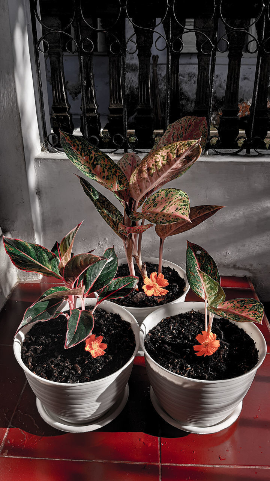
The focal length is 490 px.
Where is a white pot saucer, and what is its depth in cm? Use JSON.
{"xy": [192, 427], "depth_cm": 80.9}
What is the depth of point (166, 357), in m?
0.787
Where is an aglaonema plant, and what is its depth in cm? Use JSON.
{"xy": [144, 186], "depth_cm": 77.5}
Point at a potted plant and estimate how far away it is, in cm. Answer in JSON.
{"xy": [80, 348], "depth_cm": 80.9}
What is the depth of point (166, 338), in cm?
82.2
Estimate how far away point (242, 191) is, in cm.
112.6
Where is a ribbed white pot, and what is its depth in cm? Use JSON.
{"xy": [82, 392], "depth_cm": 72.9}
